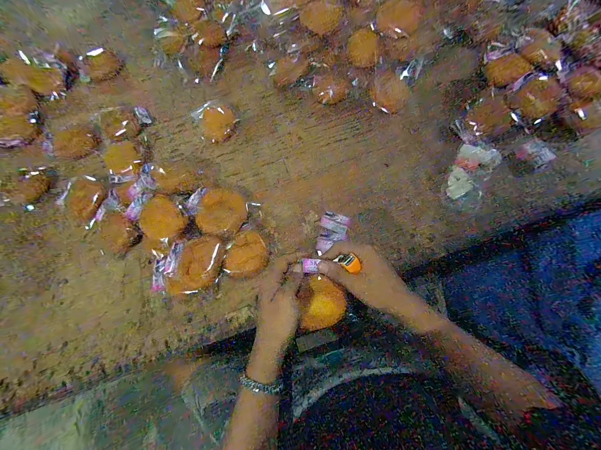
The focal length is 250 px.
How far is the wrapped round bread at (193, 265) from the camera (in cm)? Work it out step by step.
Endpoints: (153, 287), (224, 249)
Physical size ≈ 13.8 cm
Size in the image = √((224 − 153)² + (287 − 249)²) = 81 px
Distance from the camera = focal length × physical size ÷ size in the image = 250 × 13.8 ÷ 81 = 42.6 cm
